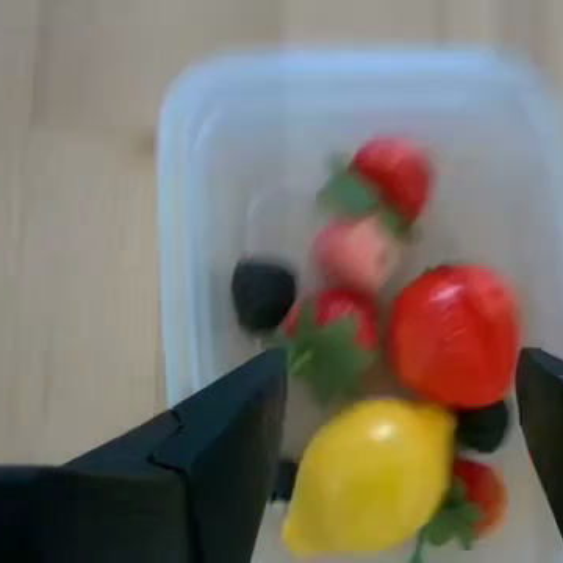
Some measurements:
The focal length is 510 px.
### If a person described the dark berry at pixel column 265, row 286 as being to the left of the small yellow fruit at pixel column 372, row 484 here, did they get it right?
yes

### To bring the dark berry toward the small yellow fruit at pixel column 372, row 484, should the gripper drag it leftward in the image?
no

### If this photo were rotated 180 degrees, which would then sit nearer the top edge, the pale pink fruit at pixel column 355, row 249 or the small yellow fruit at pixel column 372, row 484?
the small yellow fruit

